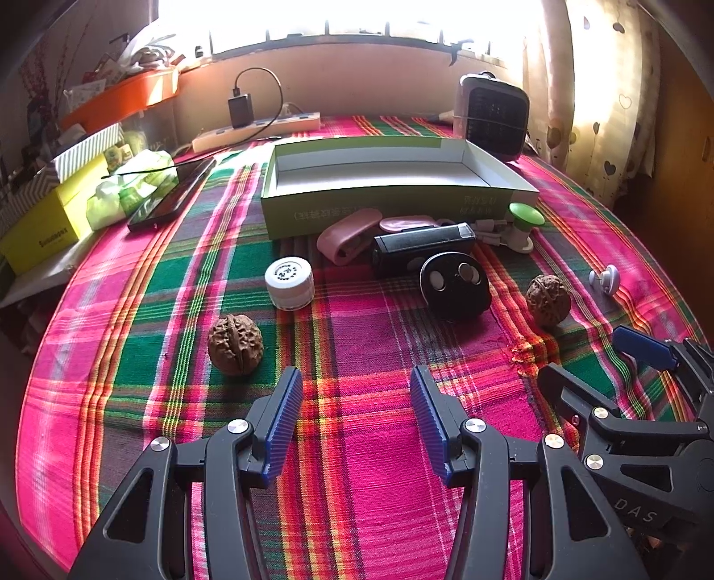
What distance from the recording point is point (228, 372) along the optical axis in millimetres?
117

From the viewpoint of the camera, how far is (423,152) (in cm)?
29.7

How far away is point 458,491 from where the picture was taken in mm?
89

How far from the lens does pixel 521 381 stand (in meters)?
0.122

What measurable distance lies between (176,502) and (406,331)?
129 mm

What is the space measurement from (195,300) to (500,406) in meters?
0.190

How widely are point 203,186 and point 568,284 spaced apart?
0.396m

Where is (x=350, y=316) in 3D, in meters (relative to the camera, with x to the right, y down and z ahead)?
(-0.003, 0.007, 0.151)

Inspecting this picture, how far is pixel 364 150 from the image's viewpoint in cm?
28.5

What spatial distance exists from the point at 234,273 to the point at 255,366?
3.19 inches

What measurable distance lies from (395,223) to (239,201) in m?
0.165

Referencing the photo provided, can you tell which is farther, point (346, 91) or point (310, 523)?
point (346, 91)

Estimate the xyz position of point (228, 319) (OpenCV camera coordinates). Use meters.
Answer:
(-0.061, 0.007, 0.121)

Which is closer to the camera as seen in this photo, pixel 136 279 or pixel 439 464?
pixel 439 464

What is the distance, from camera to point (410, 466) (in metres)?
0.099

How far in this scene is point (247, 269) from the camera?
17.8 cm

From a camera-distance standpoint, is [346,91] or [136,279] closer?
[136,279]

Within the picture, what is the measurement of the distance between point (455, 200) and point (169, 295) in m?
0.225

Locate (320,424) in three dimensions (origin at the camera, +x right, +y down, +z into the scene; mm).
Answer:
(-16, 53, 111)

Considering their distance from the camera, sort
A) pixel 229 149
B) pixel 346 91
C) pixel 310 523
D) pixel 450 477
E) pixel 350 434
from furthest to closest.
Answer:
pixel 346 91, pixel 229 149, pixel 350 434, pixel 310 523, pixel 450 477

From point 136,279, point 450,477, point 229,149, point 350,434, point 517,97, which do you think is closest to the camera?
point 450,477

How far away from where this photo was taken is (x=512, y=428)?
0.106 m

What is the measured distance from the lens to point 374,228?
17.4 cm
